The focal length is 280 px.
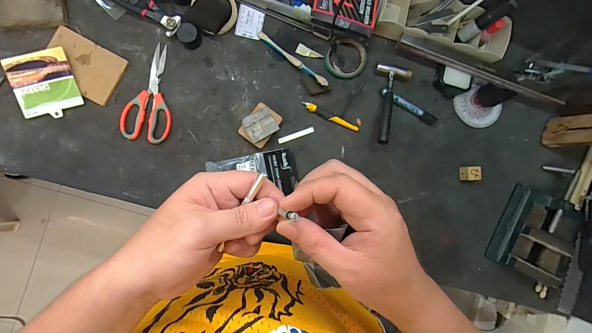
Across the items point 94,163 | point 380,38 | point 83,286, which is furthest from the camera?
point 380,38

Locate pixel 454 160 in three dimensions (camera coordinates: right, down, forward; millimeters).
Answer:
(359, -13, 638)

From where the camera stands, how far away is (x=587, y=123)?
1.940 ft

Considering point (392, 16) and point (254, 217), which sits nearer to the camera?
point (254, 217)

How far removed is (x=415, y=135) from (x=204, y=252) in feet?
1.80

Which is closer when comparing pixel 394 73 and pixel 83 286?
pixel 83 286

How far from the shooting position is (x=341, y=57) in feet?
2.04

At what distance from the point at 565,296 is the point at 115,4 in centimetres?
116.7

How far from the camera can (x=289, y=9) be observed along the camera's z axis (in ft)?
1.93

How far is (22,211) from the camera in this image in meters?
1.27

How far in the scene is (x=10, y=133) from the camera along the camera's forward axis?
553 millimetres

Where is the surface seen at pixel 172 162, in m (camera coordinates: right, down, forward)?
(-0.256, -0.008, 0.585)

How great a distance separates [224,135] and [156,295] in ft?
1.30

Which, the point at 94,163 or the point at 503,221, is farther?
the point at 503,221

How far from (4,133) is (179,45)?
1.248ft

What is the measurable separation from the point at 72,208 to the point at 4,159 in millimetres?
890

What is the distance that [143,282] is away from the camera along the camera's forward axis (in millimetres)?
215

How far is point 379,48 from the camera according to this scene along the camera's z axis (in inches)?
24.57

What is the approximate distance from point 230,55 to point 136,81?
198 mm

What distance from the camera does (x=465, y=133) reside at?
0.63m

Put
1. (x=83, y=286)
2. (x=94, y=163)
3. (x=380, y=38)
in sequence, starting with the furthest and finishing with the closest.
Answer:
(x=380, y=38), (x=94, y=163), (x=83, y=286)

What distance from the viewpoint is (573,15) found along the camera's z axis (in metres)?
0.53

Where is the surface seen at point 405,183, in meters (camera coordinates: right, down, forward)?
(0.245, 0.038, 0.627)
